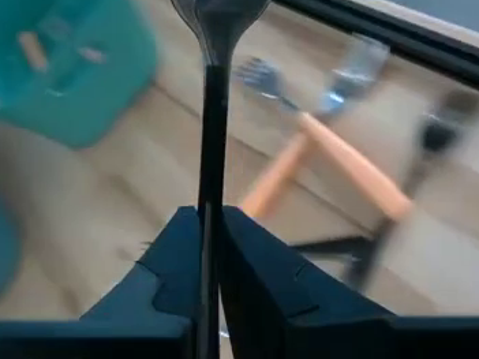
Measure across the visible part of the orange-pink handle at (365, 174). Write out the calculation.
Real size ~ 10.8 cm
Endpoints: (303, 112), (404, 213)
Size in pixels = sqrt((404 - 303)**2 + (213 - 112)**2) = 143 px
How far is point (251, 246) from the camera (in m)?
0.083
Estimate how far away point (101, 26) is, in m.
0.389
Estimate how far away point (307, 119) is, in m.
0.355
